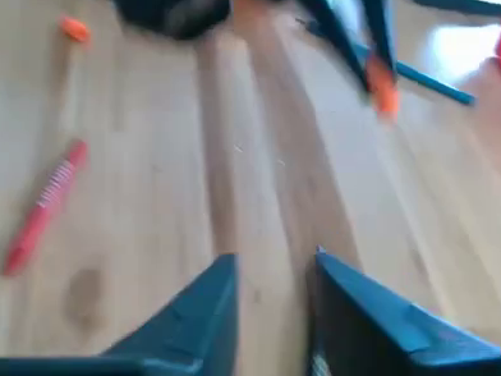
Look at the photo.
After the wrist spins the camera 180 degrees about its viewing axis, where does the orange eraser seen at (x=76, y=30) appear, right or left?
(A) left
(B) right
Answer:
(B)
With scissors working up from the picture's bottom, which of the red crayon or the orange eraser do they reach first?
(A) the red crayon
(B) the orange eraser
Answer:
(A)
Without any mirroring error, which side of the gripper does the red crayon show up on in the camera image, right or left?
(A) right
(B) left
Answer:
(B)
